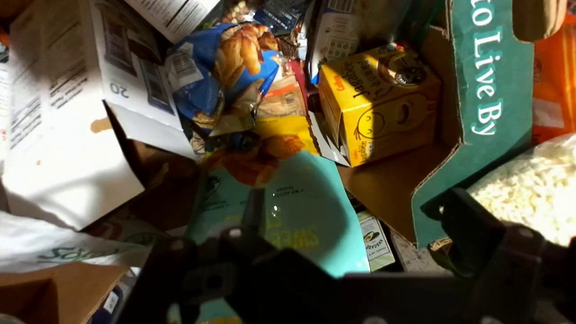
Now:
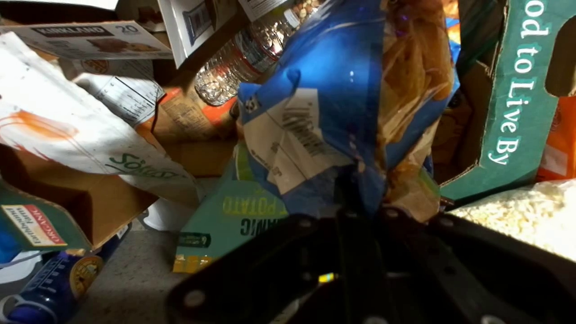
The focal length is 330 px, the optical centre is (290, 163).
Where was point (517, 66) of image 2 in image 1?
[476, 19]
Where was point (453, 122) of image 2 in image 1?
[423, 98]
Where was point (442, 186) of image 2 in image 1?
[429, 177]
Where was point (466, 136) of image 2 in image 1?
[442, 110]
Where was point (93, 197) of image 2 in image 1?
[58, 283]
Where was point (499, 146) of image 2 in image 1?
[481, 116]
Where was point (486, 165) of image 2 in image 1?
[472, 141]
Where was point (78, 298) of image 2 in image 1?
out of view
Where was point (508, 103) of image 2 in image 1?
[477, 64]
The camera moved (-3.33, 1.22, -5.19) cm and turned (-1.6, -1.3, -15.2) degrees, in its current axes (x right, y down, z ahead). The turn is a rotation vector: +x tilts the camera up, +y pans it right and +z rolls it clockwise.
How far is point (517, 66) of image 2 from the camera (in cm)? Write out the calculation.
Match in image 1: (476, 19)
Lens distortion: small
With the camera's turn undone = (476, 19) rotated by (1.6, 1.3, 15.2) degrees = (521, 62)
Shift in x = 521 - 517 = 4 px, too small to triangulate
Estimated depth ~ 25.7 cm
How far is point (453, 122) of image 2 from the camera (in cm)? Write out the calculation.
Match in image 1: (423, 98)
Lens distortion: small
With the camera's turn undone = (423, 98) rotated by (1.6, 1.3, 15.2) degrees = (446, 127)
Shift in x = 446 - 453 = -7 px, too small to triangulate
Estimated depth ~ 42.7 cm
